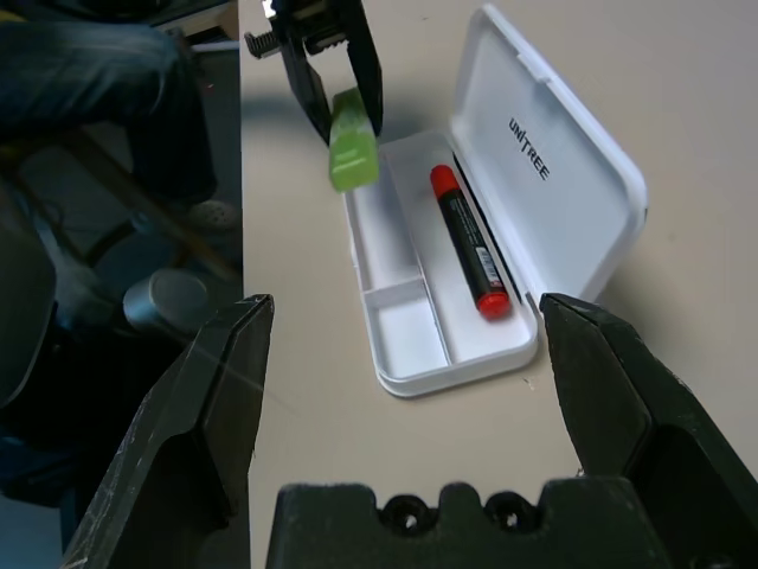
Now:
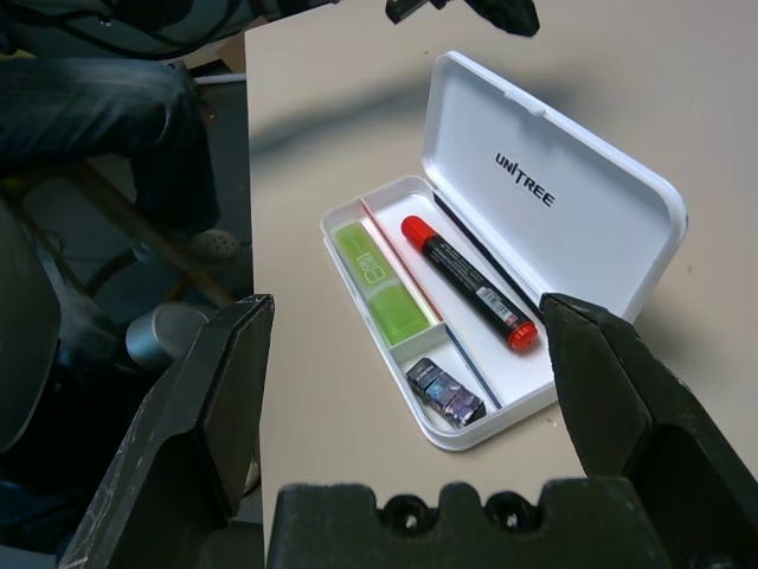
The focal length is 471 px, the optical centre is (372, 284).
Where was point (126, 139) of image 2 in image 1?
[120, 106]
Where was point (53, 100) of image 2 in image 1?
[45, 65]
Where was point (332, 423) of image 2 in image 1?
[319, 380]
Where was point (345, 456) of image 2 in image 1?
[331, 411]
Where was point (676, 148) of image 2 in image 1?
[668, 113]
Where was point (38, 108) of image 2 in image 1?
[30, 73]
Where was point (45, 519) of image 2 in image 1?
[47, 474]
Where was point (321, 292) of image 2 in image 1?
[311, 255]
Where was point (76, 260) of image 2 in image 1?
[75, 231]
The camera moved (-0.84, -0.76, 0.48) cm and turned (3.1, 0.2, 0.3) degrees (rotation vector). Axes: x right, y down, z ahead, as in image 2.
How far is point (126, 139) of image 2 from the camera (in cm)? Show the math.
In image 1: (120, 106)
Lens distortion: small
Without the rotation = (120, 106) rotated by (-3.1, -0.2, -0.3) degrees = (122, 136)
Disparity in x = 122 - 126 = -4 px, too small to triangulate
Depth by eye ≈ 77.4 cm
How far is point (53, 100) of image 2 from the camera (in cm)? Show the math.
In image 1: (45, 65)
Lens distortion: small
Without the rotation = (45, 65) rotated by (-3.1, -0.2, -0.3) degrees = (49, 96)
Disparity in x = 49 - 53 = -4 px, too small to triangulate
Depth by eye ≈ 70.7 cm
